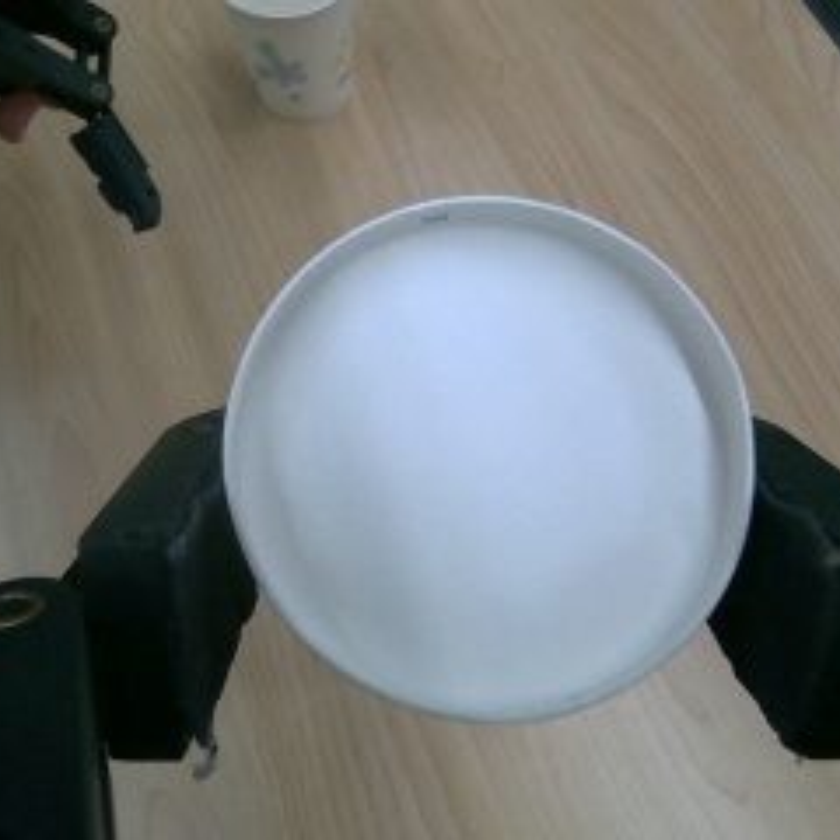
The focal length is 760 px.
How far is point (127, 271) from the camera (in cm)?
39.4
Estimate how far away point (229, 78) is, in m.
0.436
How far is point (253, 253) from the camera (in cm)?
39.7
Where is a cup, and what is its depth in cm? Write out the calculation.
Pixel: (295, 75)
Edges: (243, 59), (351, 59)
Size in pixels = 351 - 243 = 108 px
Physical size ≈ 5.6 cm
Depth = focal length * physical size / size in pixels = 760 * 5.6 / 108 = 39.4 cm
